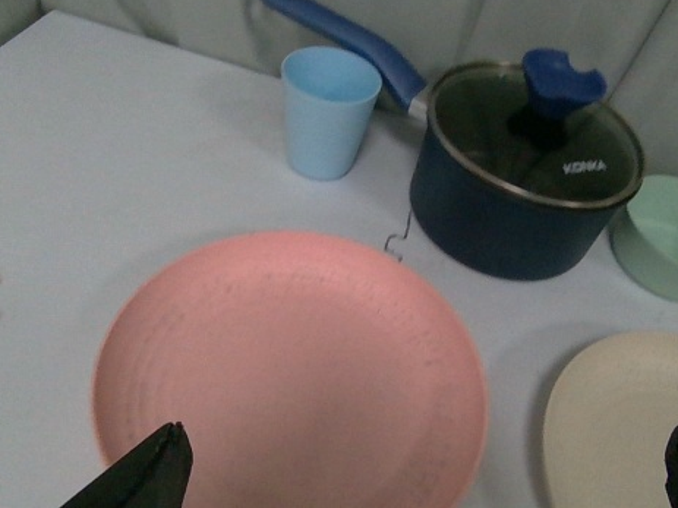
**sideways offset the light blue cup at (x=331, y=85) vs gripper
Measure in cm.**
left 3.4

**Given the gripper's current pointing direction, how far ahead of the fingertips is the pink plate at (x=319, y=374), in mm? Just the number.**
222

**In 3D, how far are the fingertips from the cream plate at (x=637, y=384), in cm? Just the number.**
35.9

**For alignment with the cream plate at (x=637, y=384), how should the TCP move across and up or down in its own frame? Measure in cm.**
right 18.4, down 18.2

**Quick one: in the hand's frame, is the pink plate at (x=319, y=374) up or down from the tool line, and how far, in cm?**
down 15.3

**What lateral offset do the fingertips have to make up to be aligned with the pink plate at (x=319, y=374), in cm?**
left 3.6

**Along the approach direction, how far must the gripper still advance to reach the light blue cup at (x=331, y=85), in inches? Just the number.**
16.7

